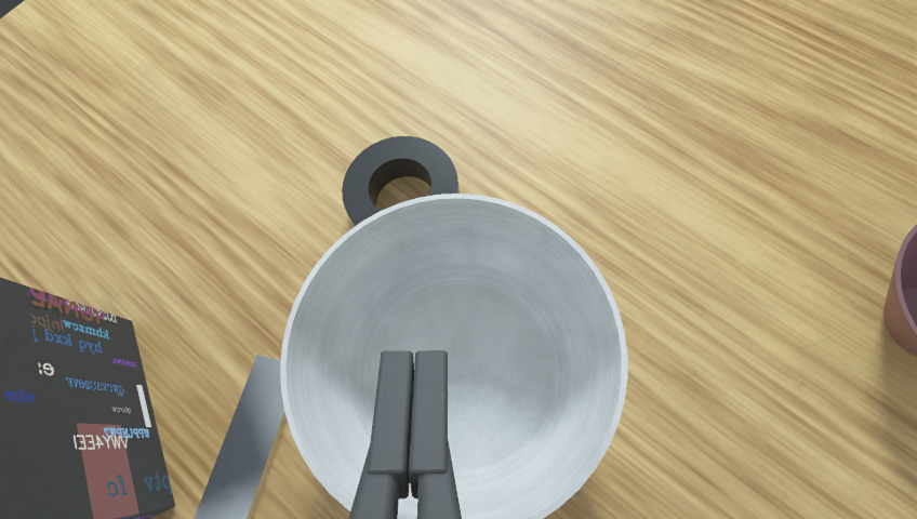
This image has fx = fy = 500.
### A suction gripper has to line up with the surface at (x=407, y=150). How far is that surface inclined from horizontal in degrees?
0°

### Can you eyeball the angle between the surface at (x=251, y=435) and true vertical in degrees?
90°

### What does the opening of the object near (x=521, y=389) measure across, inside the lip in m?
0.117 m

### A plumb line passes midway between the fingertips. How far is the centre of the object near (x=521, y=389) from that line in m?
0.013 m

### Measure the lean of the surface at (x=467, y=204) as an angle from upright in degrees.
7°

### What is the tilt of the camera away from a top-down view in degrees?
20°

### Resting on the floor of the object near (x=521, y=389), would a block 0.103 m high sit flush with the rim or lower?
no

